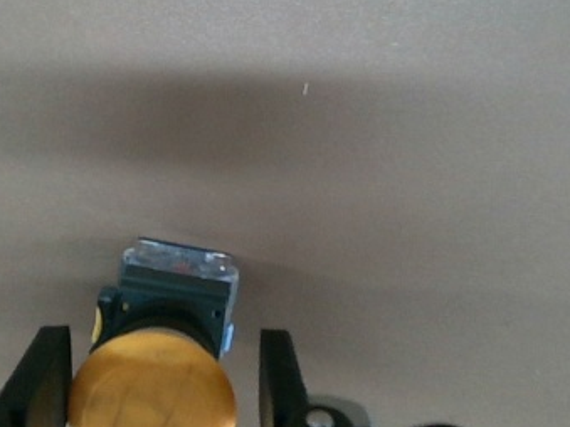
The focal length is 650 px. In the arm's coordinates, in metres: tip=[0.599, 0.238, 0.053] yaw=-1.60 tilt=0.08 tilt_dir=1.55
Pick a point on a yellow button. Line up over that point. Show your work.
Yellow button: at (157, 395)
Where the gripper would land: (168, 367)
Error right in the image ≈ 0.002 m
Error up in the image ≈ 0.006 m, after correcting for the viewing angle (in raw pixels, the point is below the landing spot)
Image right, in the arm's axes = (cos(yaw), sin(yaw)) = (cos(-1.60), sin(-1.60)) = (-0.029, -1.000)
Image up, in the arm's axes = (-sin(yaw), cos(yaw)) = (1.000, -0.029)
Move = error right × image right + error up × image up = 0.002 × (-0.029, -1.000) + 0.006 × (1.000, -0.029) = (0.006, -0.002) m
New position = tip + move = (0.599, 0.238) + (0.006, -0.002) = (0.605, 0.236) m
Distance to move = √(0.006² + (-0.002)²) = 0.006 m
Lined up to begin with (within 0.02 m)? 0.006 < 0.02, so yes
